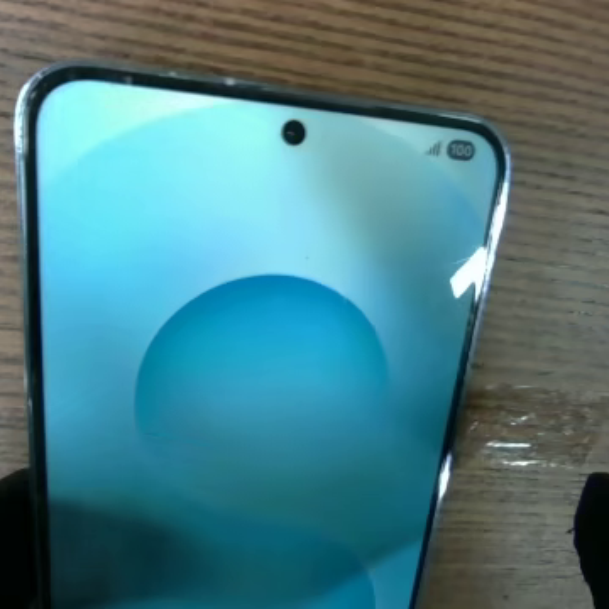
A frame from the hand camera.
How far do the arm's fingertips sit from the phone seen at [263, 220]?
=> Distance is 2.0in.
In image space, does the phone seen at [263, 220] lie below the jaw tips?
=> No.
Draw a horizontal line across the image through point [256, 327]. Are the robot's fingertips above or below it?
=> In the image, the robot's fingertips are below point [256, 327].
